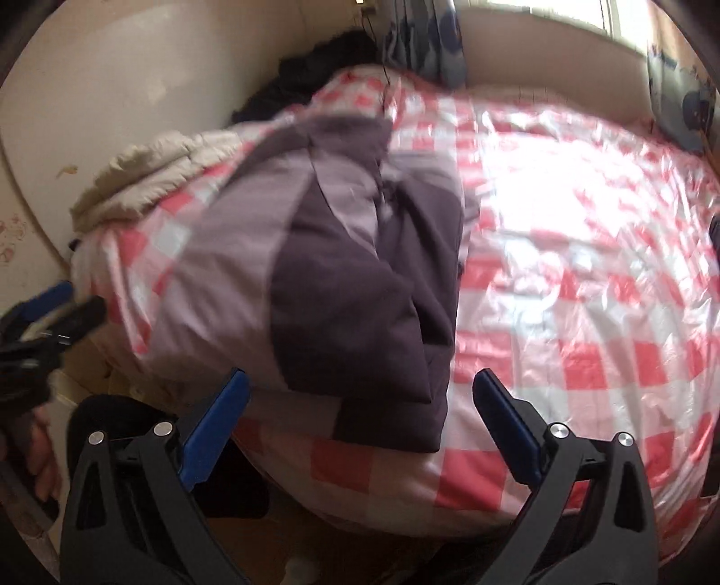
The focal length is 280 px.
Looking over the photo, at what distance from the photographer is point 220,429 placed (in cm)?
7.9

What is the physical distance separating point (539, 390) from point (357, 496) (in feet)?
0.621

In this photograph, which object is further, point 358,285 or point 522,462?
point 358,285

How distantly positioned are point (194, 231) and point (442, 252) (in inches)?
8.76

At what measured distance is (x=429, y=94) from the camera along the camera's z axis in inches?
31.74

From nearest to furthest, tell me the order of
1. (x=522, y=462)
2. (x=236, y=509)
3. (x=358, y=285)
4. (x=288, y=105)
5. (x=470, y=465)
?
1. (x=522, y=462)
2. (x=358, y=285)
3. (x=470, y=465)
4. (x=236, y=509)
5. (x=288, y=105)

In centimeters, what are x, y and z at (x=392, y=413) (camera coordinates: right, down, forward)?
(2.3, 8.3, 18.0)

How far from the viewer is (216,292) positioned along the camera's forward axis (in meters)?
0.171

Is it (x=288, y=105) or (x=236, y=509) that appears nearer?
(x=236, y=509)

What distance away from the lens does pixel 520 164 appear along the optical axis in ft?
1.596

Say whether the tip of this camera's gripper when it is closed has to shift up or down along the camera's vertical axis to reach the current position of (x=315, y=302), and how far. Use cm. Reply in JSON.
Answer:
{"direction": "up", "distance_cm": 3.2}

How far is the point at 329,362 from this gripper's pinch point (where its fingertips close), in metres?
0.018

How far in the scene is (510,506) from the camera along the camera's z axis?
5.93 inches

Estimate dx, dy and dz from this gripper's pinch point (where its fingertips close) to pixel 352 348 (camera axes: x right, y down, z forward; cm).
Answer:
(-0.4, -1.0, 0.3)

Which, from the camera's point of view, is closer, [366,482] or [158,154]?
[366,482]

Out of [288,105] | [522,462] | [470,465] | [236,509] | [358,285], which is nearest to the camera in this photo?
[522,462]

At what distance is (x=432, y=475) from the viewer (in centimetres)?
18.2

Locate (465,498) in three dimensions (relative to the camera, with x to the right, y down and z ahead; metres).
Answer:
(0.086, 0.164, 0.166)

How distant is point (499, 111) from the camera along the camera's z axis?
2.168 feet

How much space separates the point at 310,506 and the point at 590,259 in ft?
1.546

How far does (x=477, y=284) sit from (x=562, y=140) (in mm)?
660

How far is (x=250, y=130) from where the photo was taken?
1.873ft

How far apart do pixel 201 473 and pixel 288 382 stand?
0.292 ft

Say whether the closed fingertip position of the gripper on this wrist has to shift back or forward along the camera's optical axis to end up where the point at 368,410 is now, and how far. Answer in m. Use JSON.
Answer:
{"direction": "forward", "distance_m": 0.052}

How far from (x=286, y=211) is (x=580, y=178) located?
0.608 meters

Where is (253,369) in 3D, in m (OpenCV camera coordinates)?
(-0.063, 0.045, 0.154)

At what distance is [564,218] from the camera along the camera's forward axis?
1.157ft
